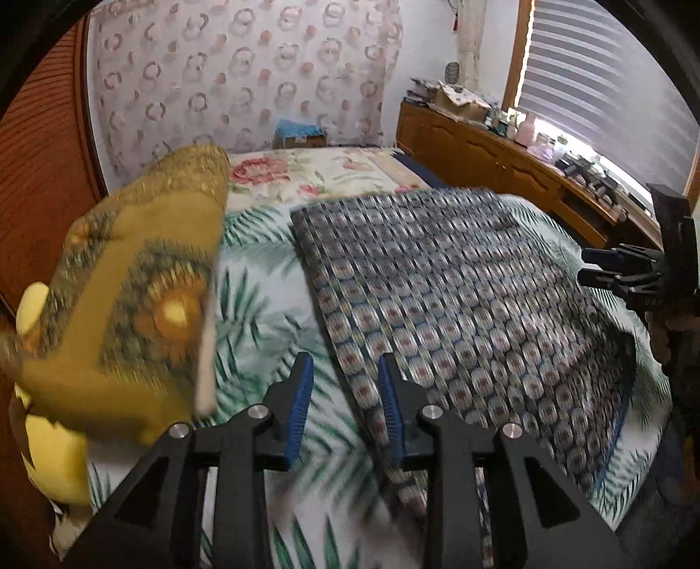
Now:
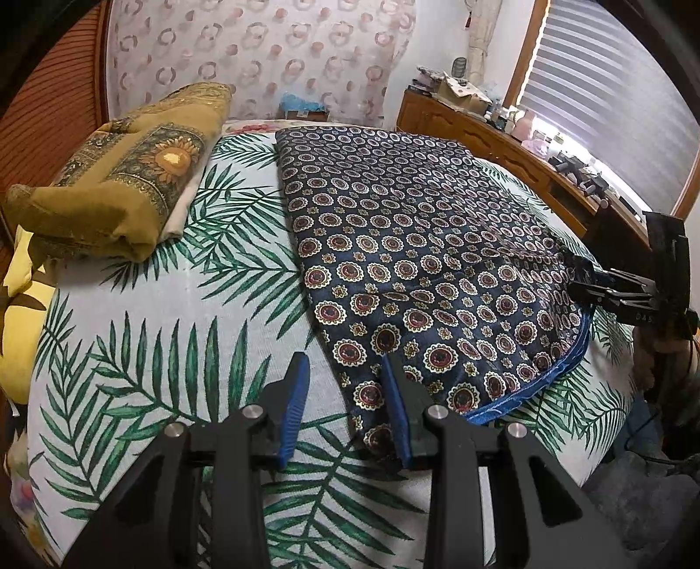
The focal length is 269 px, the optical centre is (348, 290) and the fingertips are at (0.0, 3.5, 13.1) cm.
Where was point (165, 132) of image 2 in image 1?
[156, 261]
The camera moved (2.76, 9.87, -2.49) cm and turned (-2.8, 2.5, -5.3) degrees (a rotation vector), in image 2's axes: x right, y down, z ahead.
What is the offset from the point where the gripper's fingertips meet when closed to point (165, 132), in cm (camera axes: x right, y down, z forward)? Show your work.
In image 1: (156, 261)
Lens distortion: too large to triangulate
Depth by eye: about 16.4 cm
Right of the camera: about -16.0 cm
Down from the camera: about -13.8 cm
Offset = (right, down, depth) - fingertips = (-16.0, -13.8, 16.4) - (0.0, 3.5, 13.1) = (-16.0, -17.3, 3.3) cm
Is that point where the fingertips would close? no
